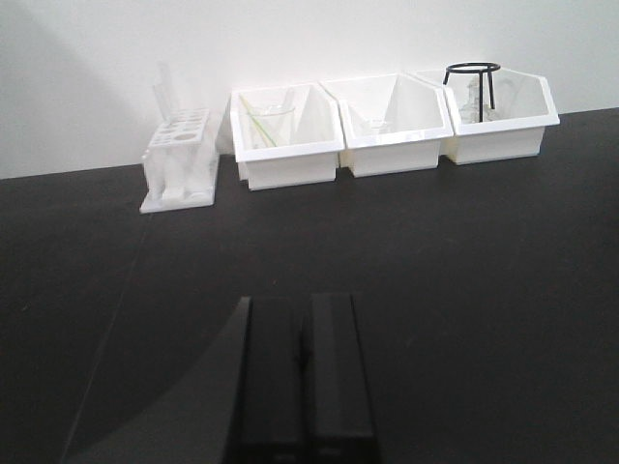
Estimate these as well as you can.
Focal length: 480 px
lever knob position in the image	Can't see any lever knob
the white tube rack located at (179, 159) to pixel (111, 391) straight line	36.0 cm
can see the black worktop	YES
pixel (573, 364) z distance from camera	33.6 cm
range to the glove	Not visible
